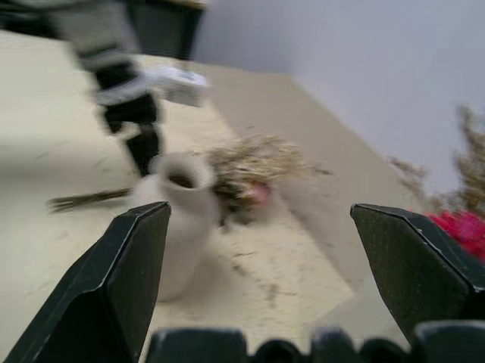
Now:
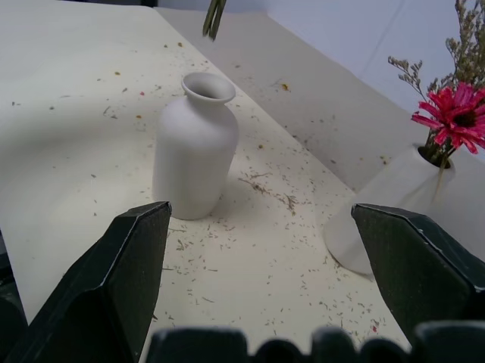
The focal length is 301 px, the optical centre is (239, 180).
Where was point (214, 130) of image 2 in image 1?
[182, 220]
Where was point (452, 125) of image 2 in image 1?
hidden
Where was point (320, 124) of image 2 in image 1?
[323, 199]
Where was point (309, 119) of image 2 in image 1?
[312, 192]
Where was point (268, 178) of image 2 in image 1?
[252, 259]
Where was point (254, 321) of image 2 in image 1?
out of view
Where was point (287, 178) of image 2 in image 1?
[274, 261]
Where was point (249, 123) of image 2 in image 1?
hidden
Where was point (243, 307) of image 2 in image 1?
out of view
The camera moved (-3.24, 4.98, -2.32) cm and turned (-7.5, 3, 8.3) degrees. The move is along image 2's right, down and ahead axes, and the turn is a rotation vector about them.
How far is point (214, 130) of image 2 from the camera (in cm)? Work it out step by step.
Same point in image 1: (182, 220)
Lens distortion: small
With the camera's turn undone = (182, 220) rotated by (7.5, -3, -8.3) degrees = (170, 190)
Parallax in y = 190 - 130 = 60 px
Pixels from centre = 190 - 180 = 10 px
Depth = (focal length · move down - pixels from centre · move ahead) / parallax = (301 · 4.98 - 10 · (-2.32)) / 60 = (1498.98 - (-23.2)) / 60 = 1522.18 / 60 = 25.4 cm
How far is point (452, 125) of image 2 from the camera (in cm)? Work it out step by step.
Same point in image 1: hidden, so can't triangulate
Estimated depth ≈ 22.9 cm
